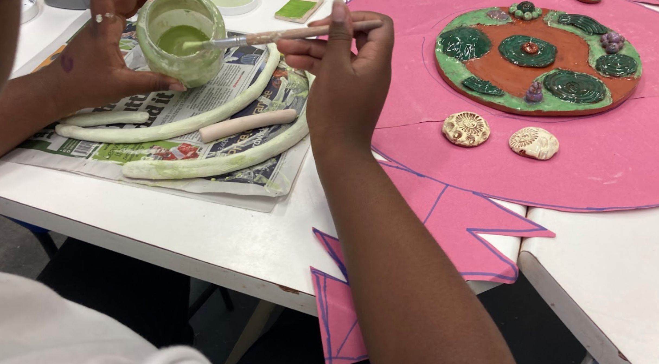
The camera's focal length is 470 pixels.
I wonder which is bigger, the short clay rod or the clay coil painted green near (x=575, y=87). the short clay rod
Can you estimate how long the paintbrush near (x=277, y=37) is? Answer in centimetres. 19.2 centimetres
Could you tell me the width of the short clay rod? Answer in centimetres. 1.4 centimetres
Hey, how wide's the paintbrush near (x=277, y=37)? Answer in centimetres. 0.8 centimetres
